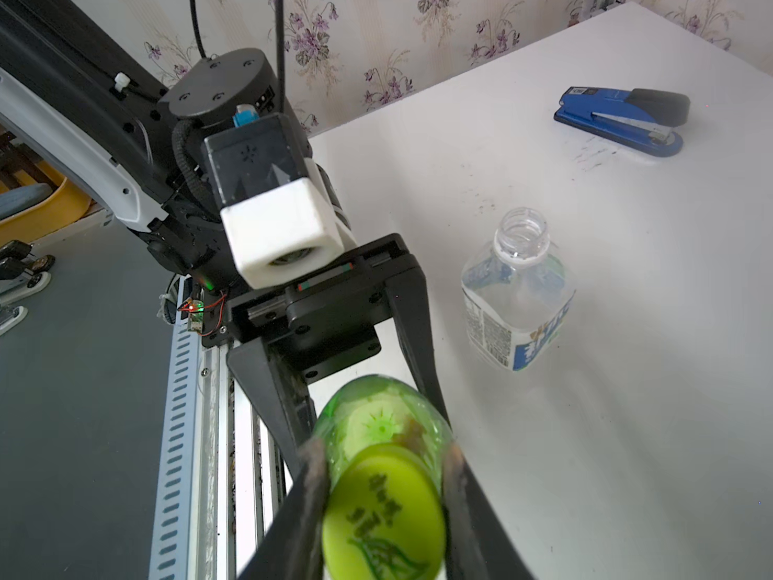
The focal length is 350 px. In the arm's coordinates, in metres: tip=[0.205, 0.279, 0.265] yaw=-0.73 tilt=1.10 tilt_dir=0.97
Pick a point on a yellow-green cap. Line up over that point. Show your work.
Yellow-green cap: pixel (385, 526)
Where the gripper would land: (382, 464)
Offset right in the image ≈ 0.005 m
Offset up in the image ≈ -0.013 m
Image right, in the arm's axes = (cos(yaw), sin(yaw)) = (cos(-0.73), sin(-0.73)) = (0.745, -0.667)
Image up, in the arm's axes = (-sin(yaw), cos(yaw)) = (0.667, 0.745)
Move = offset right * image right + offset up * image up = 0.005 * (0.745, -0.667) + (-0.013) * (0.667, 0.745) = (-0.005, -0.013) m
Target = tip + move = (0.205, 0.279) + (-0.005, -0.013) = (0.200, 0.266) m
Length of the move = sqrt((-0.005)^2 + (-0.013)^2) = 0.014 m
Lined up already (within 0.02 m)? 0.014 < 0.02, so yes
